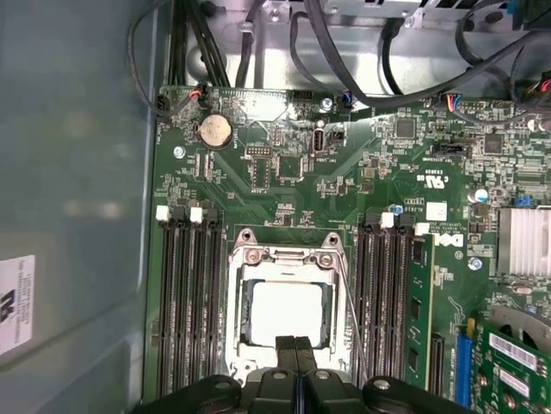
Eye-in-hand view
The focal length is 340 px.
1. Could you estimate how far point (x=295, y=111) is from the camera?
22 cm
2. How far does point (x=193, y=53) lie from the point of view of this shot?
24 cm
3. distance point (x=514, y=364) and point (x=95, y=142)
23 cm
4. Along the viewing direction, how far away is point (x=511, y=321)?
18 cm
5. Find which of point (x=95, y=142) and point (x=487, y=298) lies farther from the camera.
point (x=487, y=298)
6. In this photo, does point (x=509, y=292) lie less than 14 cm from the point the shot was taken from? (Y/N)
N
